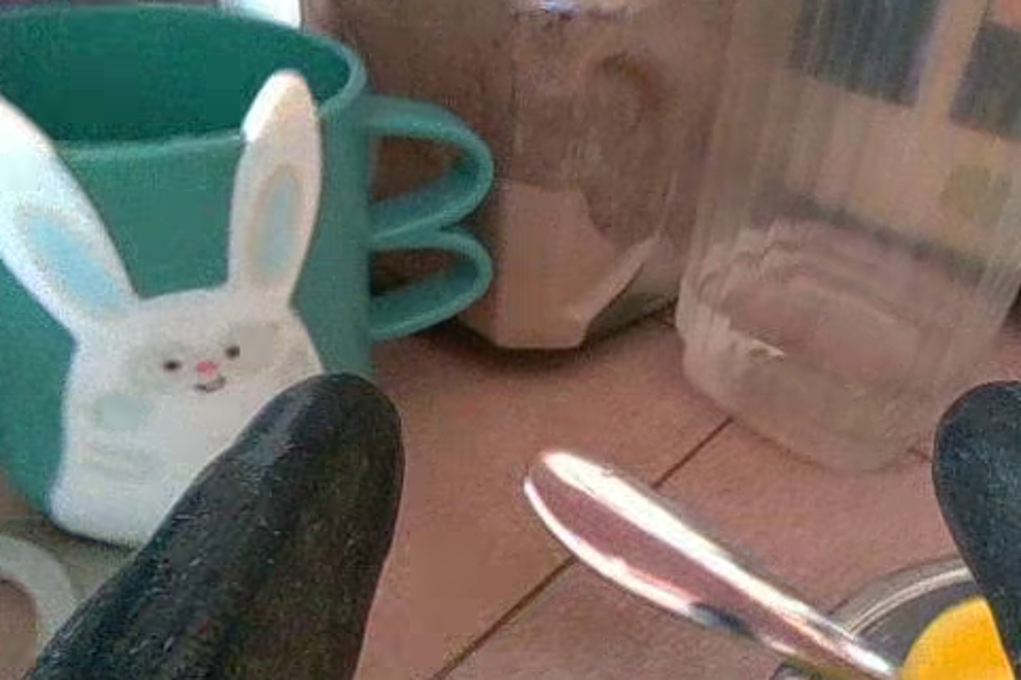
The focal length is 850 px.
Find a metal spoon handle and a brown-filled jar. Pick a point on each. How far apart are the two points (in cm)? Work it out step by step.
Metal spoon handle: at (676, 562), depth ≈ 14.4 cm
Brown-filled jar: at (527, 88), depth ≈ 19.2 cm
Difference across the image ≈ 10.0 cm
Depth difference = 19.2 − 14.4 = 4.8 cm
Distance = √(difference across the image² + depth difference²) = √(10.0² + 4.8²) = 11.1 cm
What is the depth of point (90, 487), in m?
0.154
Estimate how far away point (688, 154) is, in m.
0.222
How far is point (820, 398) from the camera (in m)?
0.230
